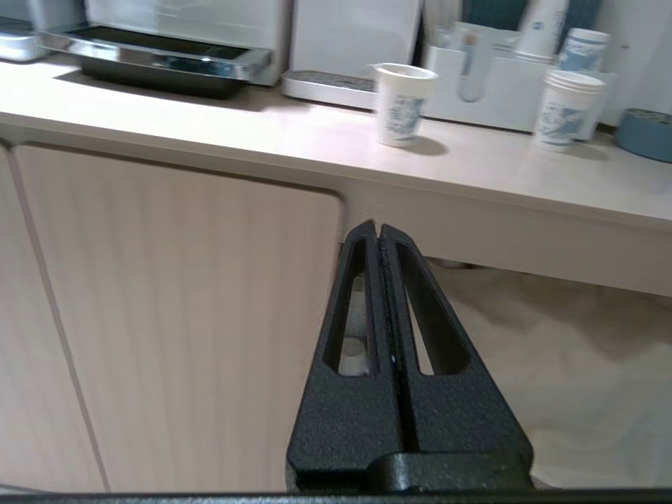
**Depth to the point at (427, 127), please. (in inches)**
approx. 27.0 inches

**Tell me the distance from the viewpoint to the point at (38, 179). (in inches)**
approx. 22.4 inches

**Estimate depth: the cabinet door @ (171, 316). (in inches)**
approx. 26.4 inches

**What's the depth to the point at (50, 77)? (in inches)**
approx. 26.0 inches

